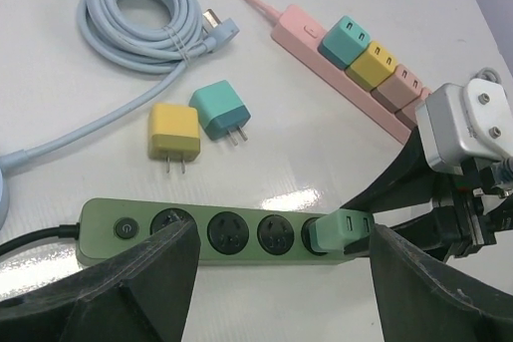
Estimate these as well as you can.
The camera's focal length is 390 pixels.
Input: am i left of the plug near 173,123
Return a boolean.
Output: False
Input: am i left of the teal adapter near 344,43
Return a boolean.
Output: True
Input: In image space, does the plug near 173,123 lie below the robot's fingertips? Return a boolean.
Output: False.
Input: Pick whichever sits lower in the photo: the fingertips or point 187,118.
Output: In the photo, the fingertips appear lower than point 187,118.
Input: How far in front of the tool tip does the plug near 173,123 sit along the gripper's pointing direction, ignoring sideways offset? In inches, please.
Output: Approximately 6.7in.
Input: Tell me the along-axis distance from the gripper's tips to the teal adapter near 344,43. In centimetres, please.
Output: About 31.7cm along the axis.
